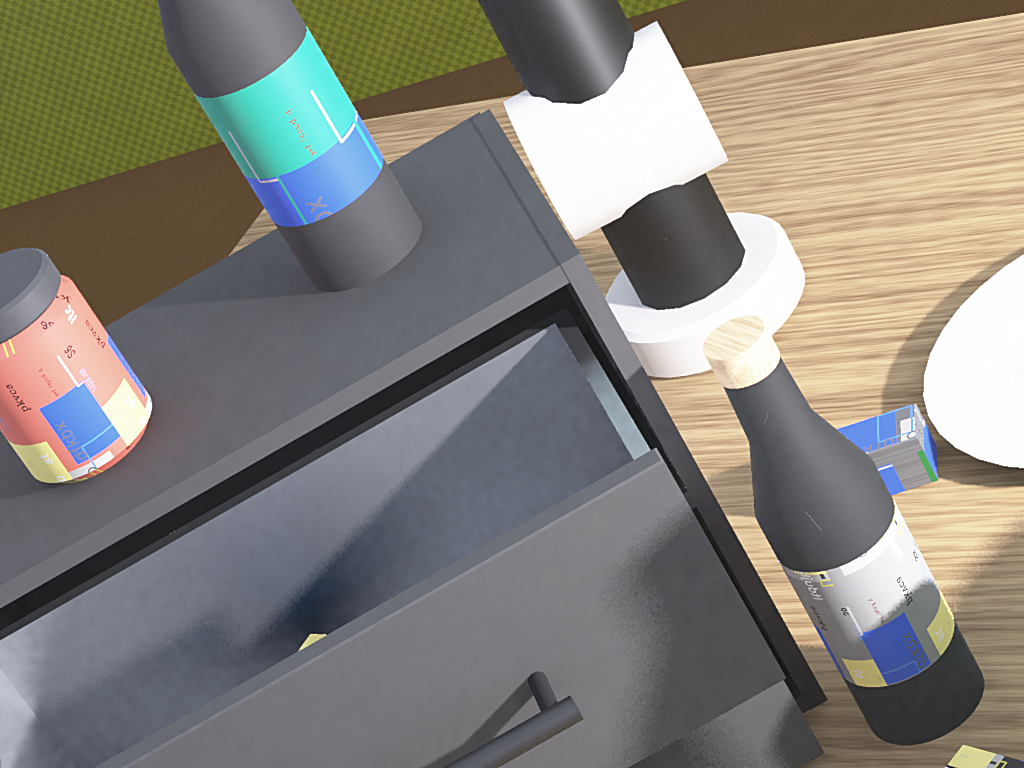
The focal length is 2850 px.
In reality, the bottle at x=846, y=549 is 0.06m wide.
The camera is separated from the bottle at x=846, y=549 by 1.29m.
